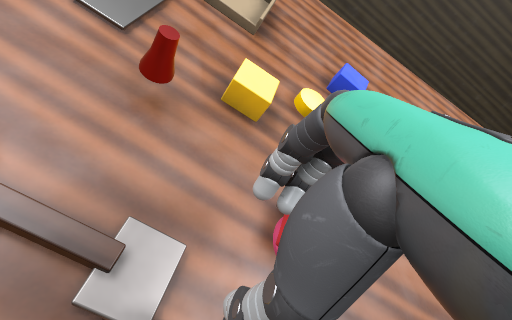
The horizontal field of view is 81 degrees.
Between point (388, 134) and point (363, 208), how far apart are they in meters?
0.027

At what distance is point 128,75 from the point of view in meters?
0.335

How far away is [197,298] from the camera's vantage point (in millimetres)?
246

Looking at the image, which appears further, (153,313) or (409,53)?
(409,53)

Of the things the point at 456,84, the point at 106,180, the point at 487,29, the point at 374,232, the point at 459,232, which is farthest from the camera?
the point at 456,84

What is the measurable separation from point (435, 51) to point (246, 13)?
178.9cm

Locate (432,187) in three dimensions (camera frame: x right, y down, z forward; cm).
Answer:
(4.4, 0.7, 7.5)

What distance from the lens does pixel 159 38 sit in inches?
11.00

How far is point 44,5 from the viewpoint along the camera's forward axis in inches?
12.97

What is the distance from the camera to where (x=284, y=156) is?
0.211 meters

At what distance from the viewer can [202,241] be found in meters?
0.274

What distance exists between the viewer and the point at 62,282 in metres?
0.208

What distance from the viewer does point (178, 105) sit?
34.8cm

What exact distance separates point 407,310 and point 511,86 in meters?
2.196

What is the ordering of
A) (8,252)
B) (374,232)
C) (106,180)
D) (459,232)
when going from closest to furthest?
(459,232) → (374,232) → (8,252) → (106,180)

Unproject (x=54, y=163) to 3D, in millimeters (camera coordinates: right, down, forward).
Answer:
(-166, 3, 247)

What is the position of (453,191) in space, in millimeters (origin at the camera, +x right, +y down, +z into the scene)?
(47, 7, 71)

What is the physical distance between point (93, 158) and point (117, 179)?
0.028 metres

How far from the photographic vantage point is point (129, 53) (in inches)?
13.94

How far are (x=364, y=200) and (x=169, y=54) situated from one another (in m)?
0.260

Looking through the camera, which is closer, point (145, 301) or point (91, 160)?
point (145, 301)

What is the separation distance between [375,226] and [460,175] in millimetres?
28

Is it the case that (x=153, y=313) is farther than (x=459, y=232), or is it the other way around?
(x=153, y=313)
